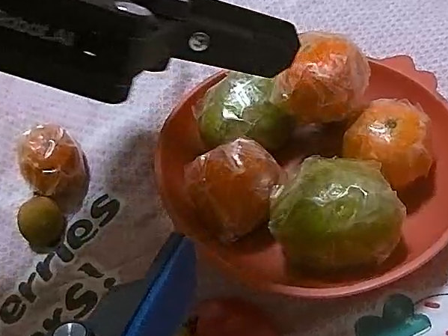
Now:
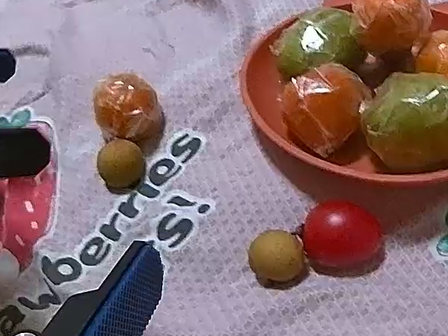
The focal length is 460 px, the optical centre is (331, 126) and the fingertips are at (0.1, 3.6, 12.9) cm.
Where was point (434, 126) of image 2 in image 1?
[338, 233]
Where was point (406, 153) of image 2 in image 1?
[308, 256]
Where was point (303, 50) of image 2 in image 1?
[222, 116]
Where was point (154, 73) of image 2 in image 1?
[83, 122]
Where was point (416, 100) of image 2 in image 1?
[321, 200]
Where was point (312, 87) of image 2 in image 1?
[217, 168]
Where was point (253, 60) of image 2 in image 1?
[176, 120]
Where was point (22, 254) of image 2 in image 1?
out of view
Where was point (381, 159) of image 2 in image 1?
[287, 255]
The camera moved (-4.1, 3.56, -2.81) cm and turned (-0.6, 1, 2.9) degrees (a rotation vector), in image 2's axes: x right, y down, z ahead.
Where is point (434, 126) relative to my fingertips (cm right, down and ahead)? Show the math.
Same point in image 1: (338, 233)
Lens distortion: small
Corrected for the turn = (338, 233) rotated by (0.6, -1, -2.9) degrees = (335, 228)
Parallax in y = 228 - 126 = 102 px
Pixels from centre = 228 - 126 = 102 px
Depth = (focal length * move down - pixels from centre * move ahead) / parallax = (460 * 3.56 - 102 * (-2.81)) / 102 = (1637.6 - (-286.62)) / 102 = 1924.22 / 102 = 18.9 cm
Right of the camera = (x - centre x) * depth / focal length = (434 - 331) * 18.9 / 460 = 4.2 cm
Down from the camera = (y - centre y) * depth / focal length = (126 - 126) * 18.9 / 460 = 0.0 cm
Offset = (right, down, depth) - fingertips = (4.2, 0.0, 18.9) - (0.1, 3.6, 12.9) = (4.1, -3.6, 6.0) cm
Between the fingers? no
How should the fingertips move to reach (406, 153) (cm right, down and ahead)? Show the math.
Same point in image 1: (308, 256)
Lens distortion: small
Corrected for the turn = (308, 256) rotated by (0.6, -1, -2.9) degrees = (307, 252)
Parallax in x = 307 - 406 = -99 px
Pixels from centre = 307 - 331 = -24 px
Depth = (focal length * move right - pixels from centre * move ahead) / parallax = (460 * (-4.1) - (-24) * (-2.81)) / (-99) = (-1886 - 67.44) / (-99) = -1953.44 / (-99) = 19.7 cm
Right of the camera = (x - centre x) * depth / focal length = (406 - 331) * 19.7 / 460 = 3.2 cm
Down from the camera = (y - centre y) * depth / focal length = (153 - 126) * 19.7 / 460 = 1.2 cm
Offset = (right, down, depth) - fingertips = (3.2, 1.2, 19.7) - (0.1, 3.6, 12.9) = (3.1, -2.4, 6.8) cm
Between the fingers? no
